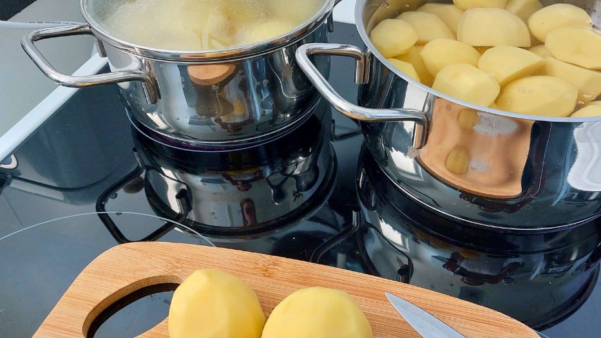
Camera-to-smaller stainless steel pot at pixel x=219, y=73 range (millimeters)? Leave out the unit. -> 527
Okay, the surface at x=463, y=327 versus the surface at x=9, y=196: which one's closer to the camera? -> surface at x=463, y=327
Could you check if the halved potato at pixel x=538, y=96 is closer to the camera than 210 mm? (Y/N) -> N
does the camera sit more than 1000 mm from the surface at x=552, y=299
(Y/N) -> N
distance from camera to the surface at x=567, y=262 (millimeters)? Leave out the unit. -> 551
